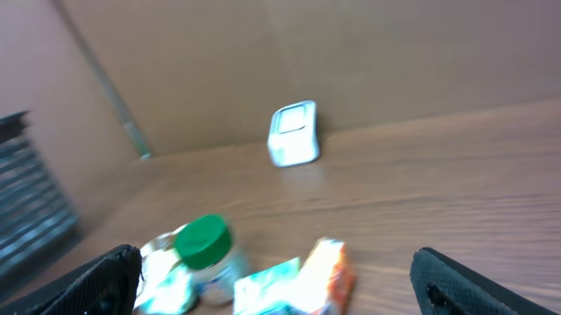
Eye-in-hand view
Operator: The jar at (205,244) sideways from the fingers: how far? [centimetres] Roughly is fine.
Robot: Left by 8 centimetres.
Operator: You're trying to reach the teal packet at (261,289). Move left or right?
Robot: Left.
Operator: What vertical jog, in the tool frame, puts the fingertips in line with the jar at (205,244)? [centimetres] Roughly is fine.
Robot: Down by 13 centimetres.
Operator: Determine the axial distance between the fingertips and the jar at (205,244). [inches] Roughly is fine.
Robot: 6 inches.
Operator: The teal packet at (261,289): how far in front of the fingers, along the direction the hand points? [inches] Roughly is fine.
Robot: 5 inches.
